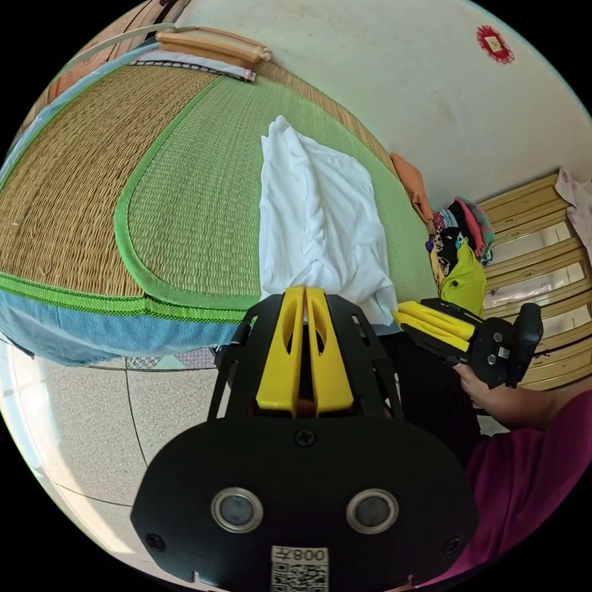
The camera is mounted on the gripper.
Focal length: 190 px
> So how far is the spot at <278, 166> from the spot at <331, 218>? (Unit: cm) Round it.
11
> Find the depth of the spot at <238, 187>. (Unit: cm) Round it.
21
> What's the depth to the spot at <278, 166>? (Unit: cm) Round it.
24
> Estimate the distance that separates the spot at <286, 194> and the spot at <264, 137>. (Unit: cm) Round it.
14
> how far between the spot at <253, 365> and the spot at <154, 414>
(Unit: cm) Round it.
74
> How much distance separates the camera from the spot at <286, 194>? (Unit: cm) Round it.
24
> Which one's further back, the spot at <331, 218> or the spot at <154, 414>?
spot at <154, 414>
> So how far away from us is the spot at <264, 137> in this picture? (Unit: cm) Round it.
26
